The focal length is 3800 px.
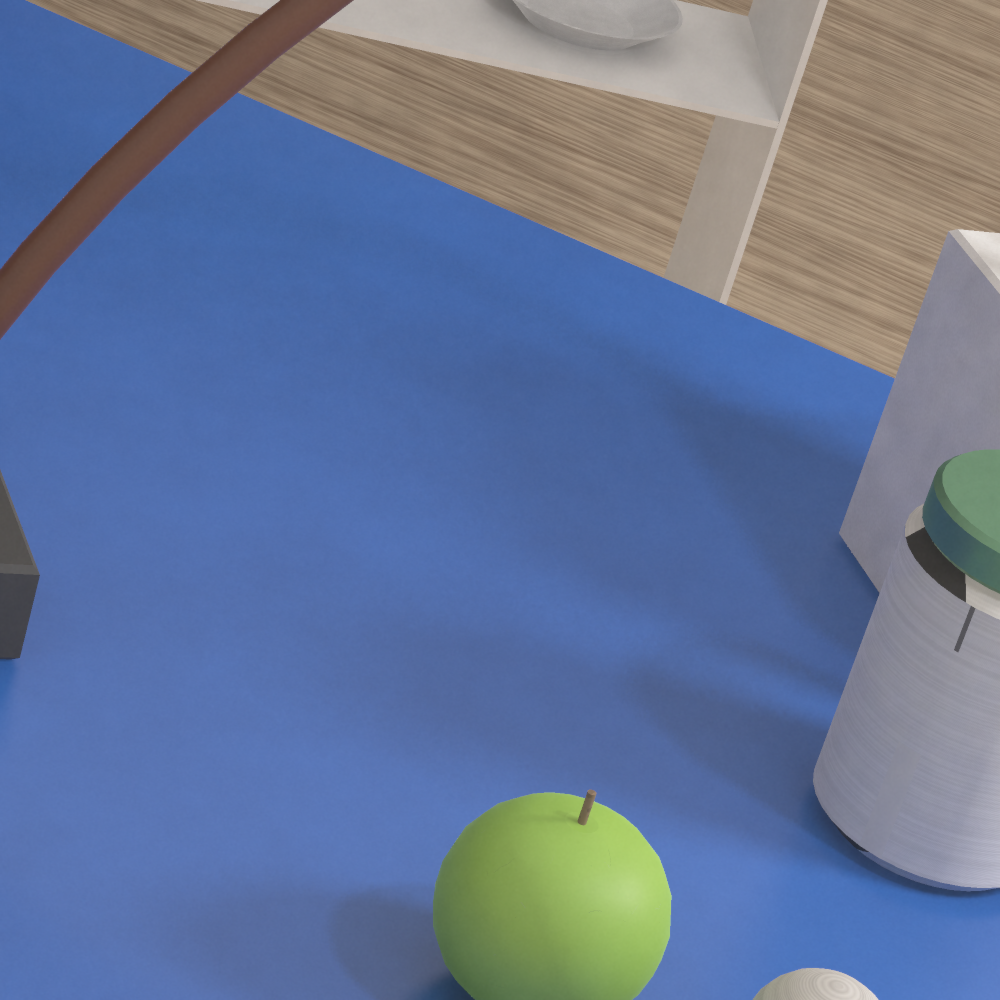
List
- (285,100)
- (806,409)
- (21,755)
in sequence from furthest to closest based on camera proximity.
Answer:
(285,100), (806,409), (21,755)

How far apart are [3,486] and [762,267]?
2.214 m

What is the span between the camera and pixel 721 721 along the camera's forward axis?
47.41 inches

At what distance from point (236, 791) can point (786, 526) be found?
0.296 meters

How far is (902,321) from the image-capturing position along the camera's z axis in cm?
329.9

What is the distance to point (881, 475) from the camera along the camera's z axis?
1.302 meters

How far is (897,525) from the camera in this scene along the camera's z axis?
1.290m

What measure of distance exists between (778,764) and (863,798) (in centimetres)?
4.9

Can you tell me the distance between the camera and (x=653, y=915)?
102.1cm

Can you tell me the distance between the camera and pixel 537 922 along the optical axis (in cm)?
100.6

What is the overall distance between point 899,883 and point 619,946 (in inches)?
6.53

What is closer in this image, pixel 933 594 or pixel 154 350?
pixel 933 594

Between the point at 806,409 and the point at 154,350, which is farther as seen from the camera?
the point at 806,409

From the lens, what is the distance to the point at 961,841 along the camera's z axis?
44.85 inches

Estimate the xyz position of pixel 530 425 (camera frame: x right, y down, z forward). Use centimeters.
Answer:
(1.1, -2.6, 134.0)

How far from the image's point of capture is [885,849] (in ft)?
3.764

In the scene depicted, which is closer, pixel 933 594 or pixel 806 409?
pixel 933 594

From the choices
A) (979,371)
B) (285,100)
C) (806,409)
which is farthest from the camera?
(285,100)

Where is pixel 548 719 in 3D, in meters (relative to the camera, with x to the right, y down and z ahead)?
(0.015, 0.068, 1.178)

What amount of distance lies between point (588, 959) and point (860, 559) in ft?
1.101

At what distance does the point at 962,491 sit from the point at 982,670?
54mm

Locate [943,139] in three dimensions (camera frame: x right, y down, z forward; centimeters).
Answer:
(42.9, -34.9, 368.0)

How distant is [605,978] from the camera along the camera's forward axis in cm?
101.3
